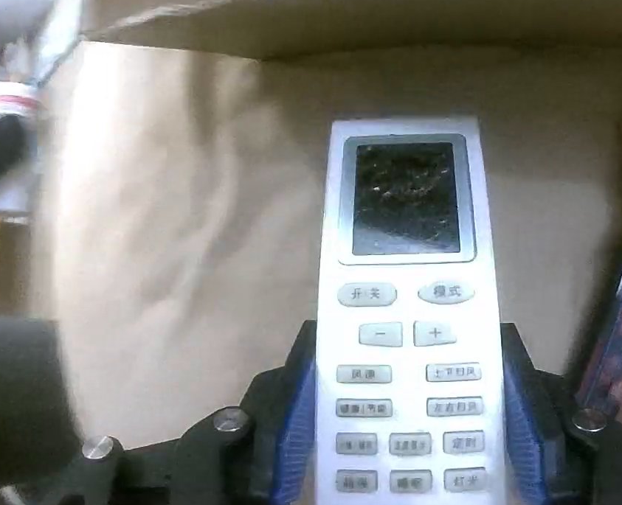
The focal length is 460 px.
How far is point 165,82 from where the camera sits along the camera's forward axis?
234 mm

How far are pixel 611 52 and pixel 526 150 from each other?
0.050 metres

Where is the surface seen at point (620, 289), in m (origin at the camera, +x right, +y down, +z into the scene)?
(0.090, 0.013, 0.111)

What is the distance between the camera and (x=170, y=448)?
0.261 feet

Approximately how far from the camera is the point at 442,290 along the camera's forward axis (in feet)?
0.336

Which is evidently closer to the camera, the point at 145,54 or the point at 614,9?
the point at 614,9

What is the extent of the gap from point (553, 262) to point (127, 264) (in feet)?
0.680

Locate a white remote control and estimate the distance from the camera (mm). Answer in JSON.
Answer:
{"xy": [404, 227], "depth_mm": 111}

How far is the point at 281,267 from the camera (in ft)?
0.604

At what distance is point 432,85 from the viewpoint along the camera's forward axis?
0.518ft

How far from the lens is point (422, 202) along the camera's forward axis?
113 mm

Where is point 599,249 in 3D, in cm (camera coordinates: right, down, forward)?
(9.2, 0.0, 12.5)

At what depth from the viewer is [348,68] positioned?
0.176m

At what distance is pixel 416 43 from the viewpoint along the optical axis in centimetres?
15.4

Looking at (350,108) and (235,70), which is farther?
(235,70)

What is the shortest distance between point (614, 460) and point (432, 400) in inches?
1.70

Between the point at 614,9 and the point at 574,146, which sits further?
the point at 574,146
